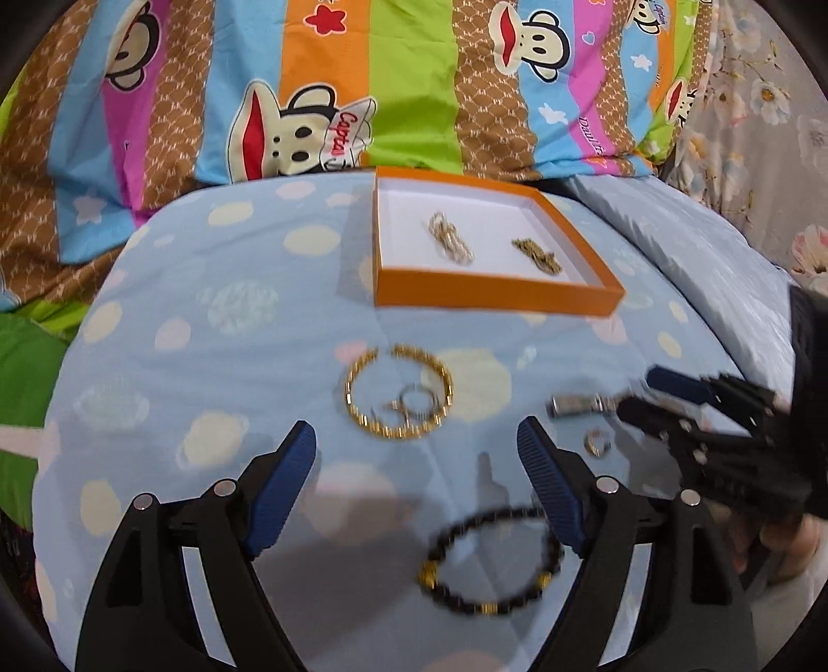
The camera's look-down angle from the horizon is 48°.
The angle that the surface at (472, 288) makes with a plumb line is 2°.
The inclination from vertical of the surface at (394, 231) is 89°.
